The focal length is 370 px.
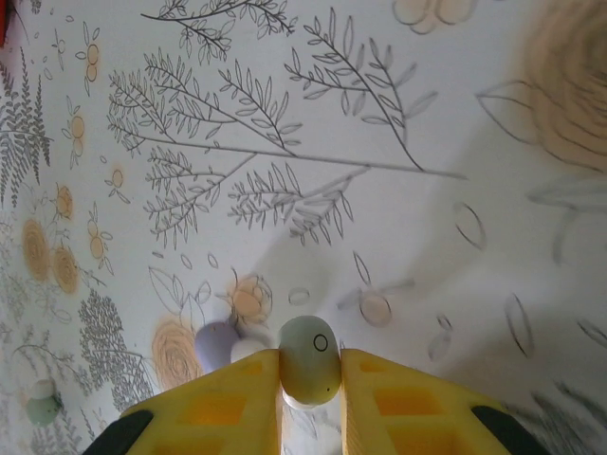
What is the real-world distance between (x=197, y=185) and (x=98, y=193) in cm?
7.5

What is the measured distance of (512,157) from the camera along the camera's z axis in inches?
3.13

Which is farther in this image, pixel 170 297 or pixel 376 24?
pixel 170 297

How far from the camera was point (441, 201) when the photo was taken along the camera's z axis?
0.089m

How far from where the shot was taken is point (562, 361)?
7.8cm

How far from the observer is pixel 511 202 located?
81 millimetres

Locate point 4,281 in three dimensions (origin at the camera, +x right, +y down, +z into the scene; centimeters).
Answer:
(-22.5, 4.0, 27.3)

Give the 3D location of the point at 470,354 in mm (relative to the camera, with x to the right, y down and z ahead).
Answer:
(40, 31, 89)

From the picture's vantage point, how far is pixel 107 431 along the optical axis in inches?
2.30

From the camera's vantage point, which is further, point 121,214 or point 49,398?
point 49,398

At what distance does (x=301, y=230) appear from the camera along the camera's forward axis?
0.373 ft

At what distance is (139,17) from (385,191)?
4.96 inches

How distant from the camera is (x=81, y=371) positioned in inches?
8.43

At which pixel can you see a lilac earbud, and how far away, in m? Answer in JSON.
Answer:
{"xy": [215, 343], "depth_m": 0.124}

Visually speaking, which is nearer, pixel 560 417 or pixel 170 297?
pixel 560 417

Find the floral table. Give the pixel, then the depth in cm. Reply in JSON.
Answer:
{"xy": [398, 152], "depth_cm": 9.4}

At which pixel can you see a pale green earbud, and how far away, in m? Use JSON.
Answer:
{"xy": [309, 358], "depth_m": 0.087}

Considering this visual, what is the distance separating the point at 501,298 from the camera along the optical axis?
0.275 ft

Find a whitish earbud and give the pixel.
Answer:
[248, 349]

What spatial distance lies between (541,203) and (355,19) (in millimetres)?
64
